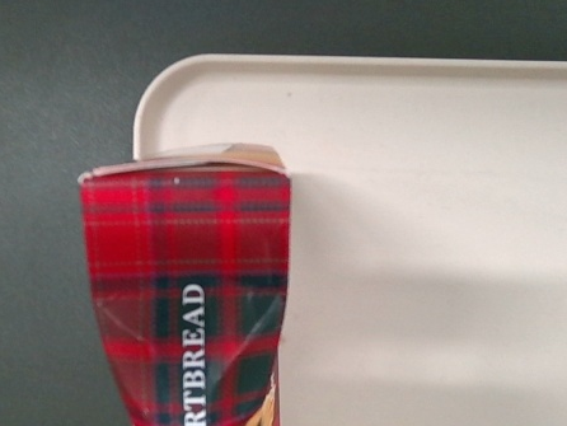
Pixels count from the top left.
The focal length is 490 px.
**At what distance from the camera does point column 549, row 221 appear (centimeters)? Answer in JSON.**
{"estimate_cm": 23.9}

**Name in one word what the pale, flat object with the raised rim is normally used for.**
Carrying

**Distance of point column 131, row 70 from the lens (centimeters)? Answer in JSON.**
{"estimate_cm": 23.1}

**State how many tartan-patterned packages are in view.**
Just one

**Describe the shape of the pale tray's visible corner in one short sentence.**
The tray's visible corner is rounded.

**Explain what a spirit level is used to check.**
A spirit level checks whether a surface is perfectly horizontal or vertical.

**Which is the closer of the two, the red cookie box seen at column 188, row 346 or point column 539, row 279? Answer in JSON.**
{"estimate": "red cookie box seen at column 188, row 346"}

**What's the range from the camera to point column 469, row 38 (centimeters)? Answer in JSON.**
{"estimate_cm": 24.0}

